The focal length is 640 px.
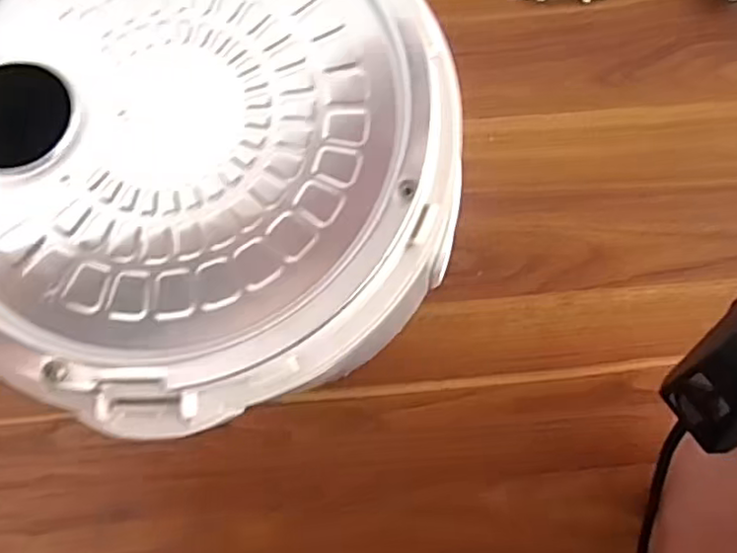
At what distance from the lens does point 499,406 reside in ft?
1.279

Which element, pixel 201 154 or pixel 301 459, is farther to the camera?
pixel 301 459

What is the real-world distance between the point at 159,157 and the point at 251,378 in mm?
83

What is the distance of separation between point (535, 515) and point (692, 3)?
356 millimetres

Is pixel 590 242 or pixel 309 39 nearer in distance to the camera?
pixel 309 39

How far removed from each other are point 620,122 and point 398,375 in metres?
0.218

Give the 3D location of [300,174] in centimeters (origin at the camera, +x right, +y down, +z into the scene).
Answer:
(-2.3, -3.6, 22.3)

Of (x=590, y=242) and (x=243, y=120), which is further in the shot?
(x=590, y=242)

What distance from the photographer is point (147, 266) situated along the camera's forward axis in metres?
0.222

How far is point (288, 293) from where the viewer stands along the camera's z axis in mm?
214

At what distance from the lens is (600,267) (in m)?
0.393

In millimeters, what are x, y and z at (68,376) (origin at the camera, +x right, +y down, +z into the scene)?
(-91, 29, 210)

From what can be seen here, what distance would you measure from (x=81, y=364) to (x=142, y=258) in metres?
0.037

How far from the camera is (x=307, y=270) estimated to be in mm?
216

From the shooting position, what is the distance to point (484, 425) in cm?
38.9

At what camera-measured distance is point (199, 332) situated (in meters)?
0.215

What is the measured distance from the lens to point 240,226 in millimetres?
221

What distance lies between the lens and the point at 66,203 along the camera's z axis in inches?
8.99

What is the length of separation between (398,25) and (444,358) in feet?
0.744

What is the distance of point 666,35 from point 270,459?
37.9 cm

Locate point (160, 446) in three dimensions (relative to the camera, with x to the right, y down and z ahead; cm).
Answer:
(-11.9, 9.6, 40.1)
